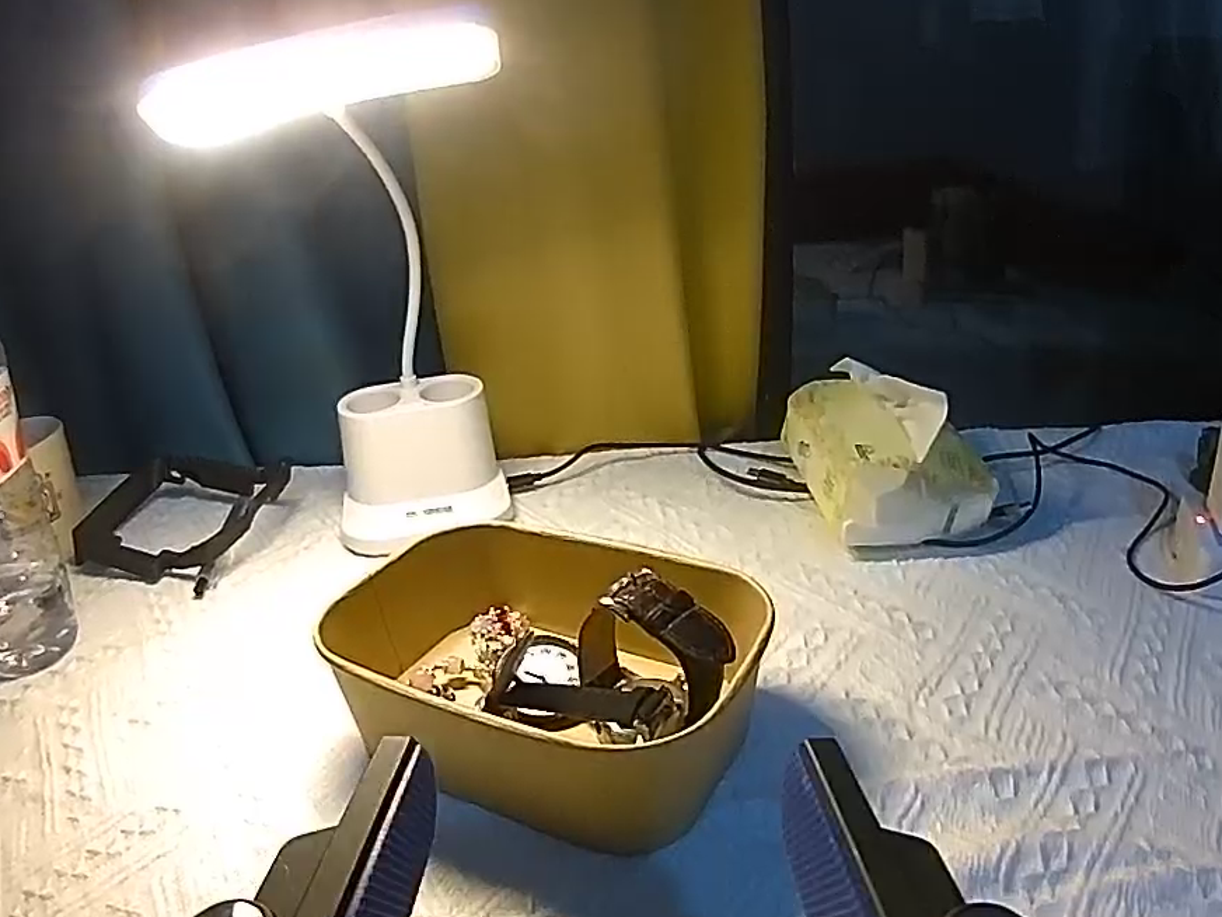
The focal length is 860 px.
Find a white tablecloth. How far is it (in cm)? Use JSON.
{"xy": [1036, 682], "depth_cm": 33.7}
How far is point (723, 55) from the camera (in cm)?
42.4
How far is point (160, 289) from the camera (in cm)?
51.9
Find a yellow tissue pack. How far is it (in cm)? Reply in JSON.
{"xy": [882, 457], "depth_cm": 42.5}
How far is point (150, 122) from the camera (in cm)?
29.4
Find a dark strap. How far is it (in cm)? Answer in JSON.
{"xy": [667, 619], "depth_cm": 28.6}
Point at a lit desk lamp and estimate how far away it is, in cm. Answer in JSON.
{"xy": [419, 457], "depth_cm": 50.3}
